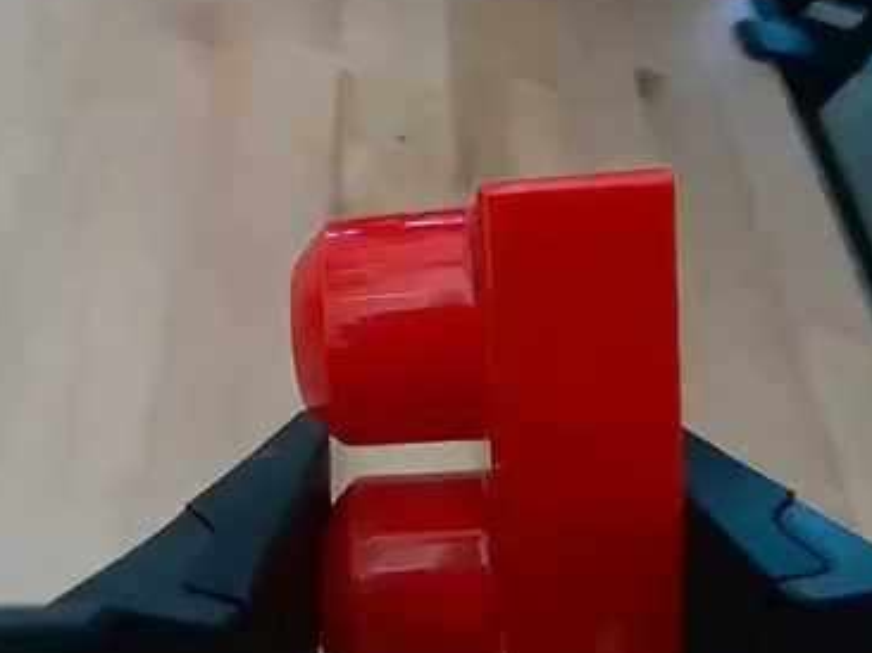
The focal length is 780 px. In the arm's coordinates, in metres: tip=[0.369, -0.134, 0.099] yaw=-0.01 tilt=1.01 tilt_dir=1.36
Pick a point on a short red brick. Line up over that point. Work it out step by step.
Short red brick: pixel (522, 461)
Going straight down, the gripper lands at: (444, 460)
Offset right in the image ~ -0.006 m, after correcting for the viewing angle (in raw pixels, the point is right of the landing spot)
Offset up in the image ~ -0.016 m
Image right, in the arm's axes = (cos(yaw), sin(yaw)) = (cos(-0.01), sin(-0.01)) = (1.000, -0.010)
Image up, in the arm's axes = (-sin(yaw), cos(yaw)) = (0.010, 1.000)
Move = offset right * image right + offset up * image up = -0.006 * (1.000, -0.010) + (-0.016) * (0.010, 1.000) = (-0.006, -0.016) m
Target = tip + move = (0.369, -0.134) + (-0.006, -0.016) = (0.363, -0.150) m
Distance to move = sqrt((-0.006)**2 + (-0.016)**2) = 0.017 m
Lined up before the move (within 0.02 m)? 0.017 < 0.02, so yes
